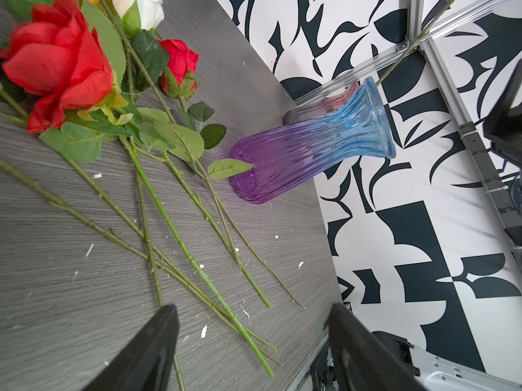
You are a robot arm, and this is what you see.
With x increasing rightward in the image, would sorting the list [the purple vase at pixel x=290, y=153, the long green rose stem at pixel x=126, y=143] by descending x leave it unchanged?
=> Yes
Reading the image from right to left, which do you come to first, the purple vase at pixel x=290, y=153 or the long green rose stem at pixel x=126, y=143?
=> The purple vase
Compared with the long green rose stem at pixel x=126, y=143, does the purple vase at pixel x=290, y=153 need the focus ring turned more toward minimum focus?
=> No
